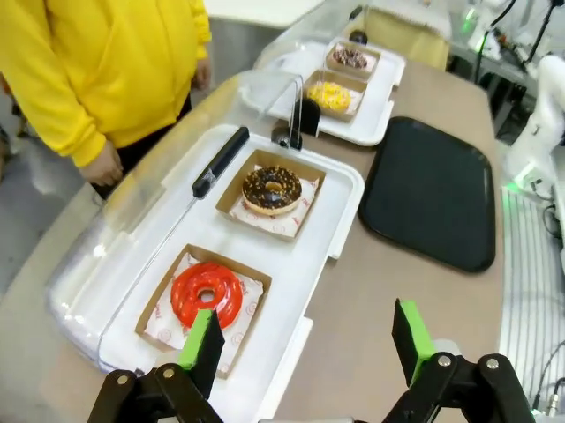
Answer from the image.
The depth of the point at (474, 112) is 74.7 cm.
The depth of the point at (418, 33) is 121.8 cm.
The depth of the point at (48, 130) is 43.5 cm.
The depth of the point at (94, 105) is 49.8 cm.
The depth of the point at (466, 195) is 56.4 cm.
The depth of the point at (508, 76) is 119.9 cm.
